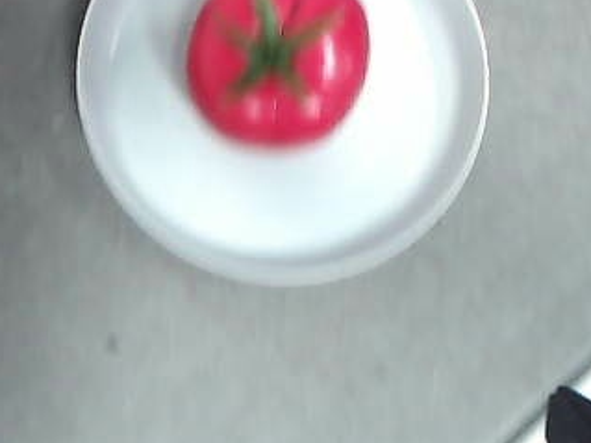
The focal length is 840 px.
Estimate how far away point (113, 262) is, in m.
0.383
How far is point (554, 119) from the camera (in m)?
0.403
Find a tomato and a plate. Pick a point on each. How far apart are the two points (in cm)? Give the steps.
Tomato: at (282, 36), depth: about 33.8 cm
Plate: at (306, 214), depth: about 38.7 cm
Difference in the image plane: about 7.3 cm
Depth difference = 38.7 - 33.8 = 4.9 cm
Straight-line distance = sqrt(difference in the image plane^2 + depth difference^2) = sqrt(7.3^2 + 4.9^2) = 8.8 cm
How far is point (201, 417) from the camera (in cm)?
37.8
